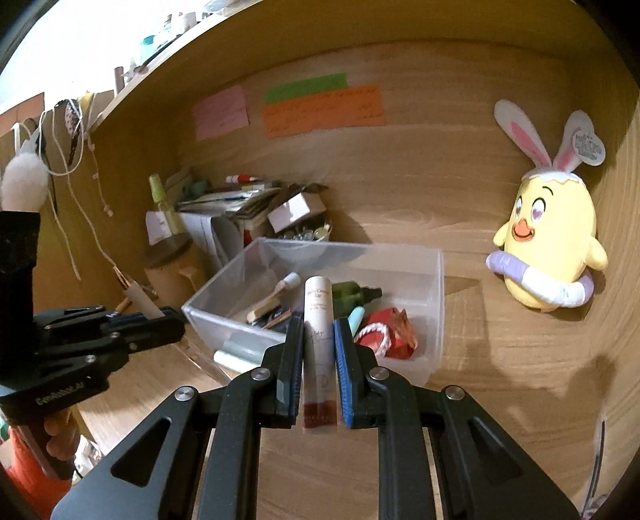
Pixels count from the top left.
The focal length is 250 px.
> How far is point x=450, y=355 from where the picture was taken? A rough figure will do.
The distance from the camera to point x=450, y=355 is 22 centimeters.
> Estimate the distance between the camera and point x=300, y=438. A rough figure will do.
The scene depth at point x=300, y=438 is 18 centimeters.
> Please tell me whether point x=322, y=245 or point x=166, y=183 is farther from the camera.
From the camera's viewpoint, the farther of point x=322, y=245 and point x=166, y=183 is point x=166, y=183.
> distance from point x=304, y=96 to point x=166, y=183? A rough figure will do.
Measured point to point, point x=304, y=96 and point x=166, y=183 are 30 centimeters apart.
